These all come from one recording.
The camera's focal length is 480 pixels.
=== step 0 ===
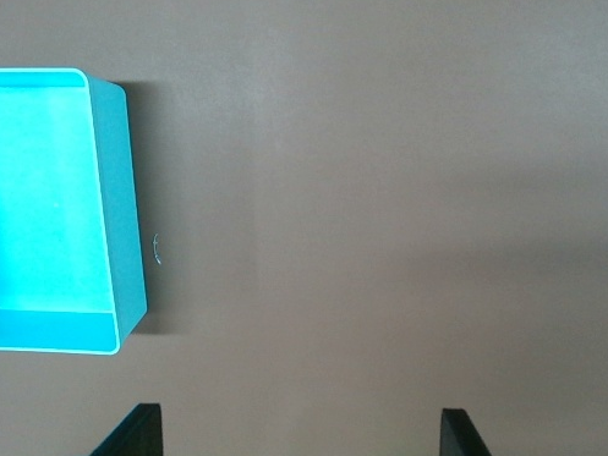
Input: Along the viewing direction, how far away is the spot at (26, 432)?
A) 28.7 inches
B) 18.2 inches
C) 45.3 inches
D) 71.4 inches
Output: A) 28.7 inches
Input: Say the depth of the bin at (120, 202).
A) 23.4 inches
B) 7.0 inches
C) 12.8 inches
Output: A) 23.4 inches
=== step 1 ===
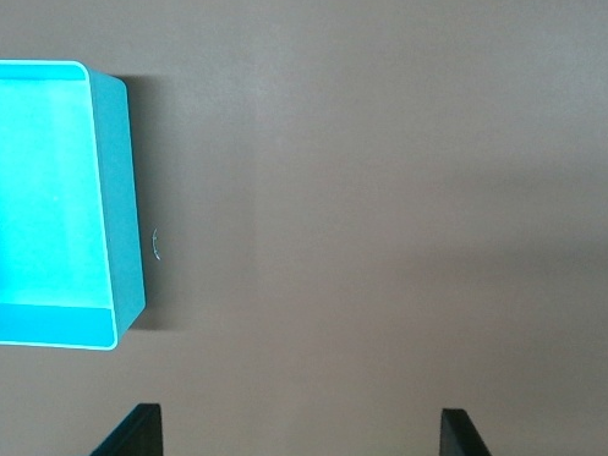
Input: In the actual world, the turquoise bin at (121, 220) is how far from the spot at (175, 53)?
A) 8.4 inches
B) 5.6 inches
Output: A) 8.4 inches
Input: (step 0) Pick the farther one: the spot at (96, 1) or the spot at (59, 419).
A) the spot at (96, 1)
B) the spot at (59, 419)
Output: B) the spot at (59, 419)
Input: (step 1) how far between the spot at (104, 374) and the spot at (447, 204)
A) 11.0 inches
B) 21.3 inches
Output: B) 21.3 inches
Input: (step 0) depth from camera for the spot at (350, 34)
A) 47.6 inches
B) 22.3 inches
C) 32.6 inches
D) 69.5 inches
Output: B) 22.3 inches
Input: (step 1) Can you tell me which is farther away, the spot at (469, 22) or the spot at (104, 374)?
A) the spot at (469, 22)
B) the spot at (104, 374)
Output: B) the spot at (104, 374)
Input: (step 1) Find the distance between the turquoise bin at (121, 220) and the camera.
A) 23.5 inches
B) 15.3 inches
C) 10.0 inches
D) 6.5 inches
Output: A) 23.5 inches
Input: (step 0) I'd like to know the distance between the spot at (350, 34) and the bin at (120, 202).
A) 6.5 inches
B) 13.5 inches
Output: B) 13.5 inches
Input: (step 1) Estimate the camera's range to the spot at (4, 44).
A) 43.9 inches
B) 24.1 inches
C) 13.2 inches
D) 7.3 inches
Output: B) 24.1 inches
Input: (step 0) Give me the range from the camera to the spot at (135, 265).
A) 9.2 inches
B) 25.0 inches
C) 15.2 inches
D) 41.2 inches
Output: B) 25.0 inches
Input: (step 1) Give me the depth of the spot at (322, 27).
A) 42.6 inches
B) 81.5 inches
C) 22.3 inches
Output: C) 22.3 inches
